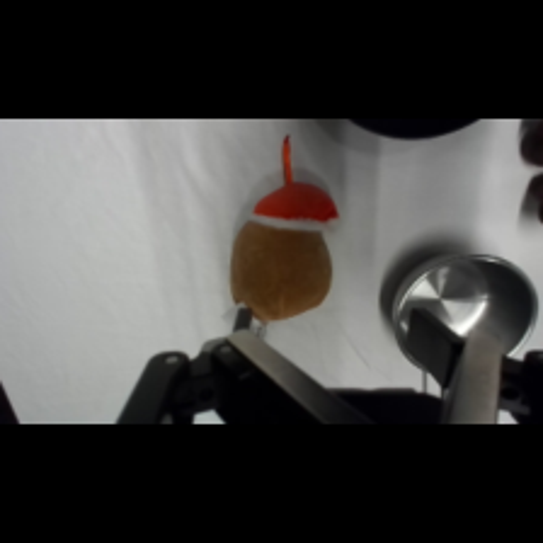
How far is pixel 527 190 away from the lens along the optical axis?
292mm

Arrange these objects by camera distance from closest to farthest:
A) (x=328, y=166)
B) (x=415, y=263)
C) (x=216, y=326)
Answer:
(x=328, y=166)
(x=415, y=263)
(x=216, y=326)

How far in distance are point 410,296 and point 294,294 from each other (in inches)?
5.95

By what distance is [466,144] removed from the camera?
28.1 cm

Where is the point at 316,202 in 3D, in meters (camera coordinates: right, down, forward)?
(0.039, -0.065, 0.261)

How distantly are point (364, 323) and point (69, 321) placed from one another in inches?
14.27

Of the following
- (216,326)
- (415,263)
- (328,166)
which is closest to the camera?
(328,166)

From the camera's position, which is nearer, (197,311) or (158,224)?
(158,224)

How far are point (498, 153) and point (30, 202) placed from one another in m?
0.482

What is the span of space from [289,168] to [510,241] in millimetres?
244

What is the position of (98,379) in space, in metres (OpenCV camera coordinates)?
(-0.234, 0.140, 0.393)

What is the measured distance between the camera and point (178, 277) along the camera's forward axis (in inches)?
13.33

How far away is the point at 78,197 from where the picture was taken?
31.3 cm

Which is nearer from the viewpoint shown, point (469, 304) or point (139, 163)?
point (139, 163)

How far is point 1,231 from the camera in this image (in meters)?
0.329

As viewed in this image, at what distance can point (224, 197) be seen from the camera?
0.307 m

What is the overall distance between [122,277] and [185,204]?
0.385 feet

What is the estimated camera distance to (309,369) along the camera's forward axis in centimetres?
37.2

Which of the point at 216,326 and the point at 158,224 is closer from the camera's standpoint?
the point at 158,224

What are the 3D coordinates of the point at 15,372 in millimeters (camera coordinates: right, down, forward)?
(-346, 131, 395)

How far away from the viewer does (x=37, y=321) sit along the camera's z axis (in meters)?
0.366

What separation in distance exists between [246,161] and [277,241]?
99 mm

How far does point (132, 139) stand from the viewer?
29.2 centimetres
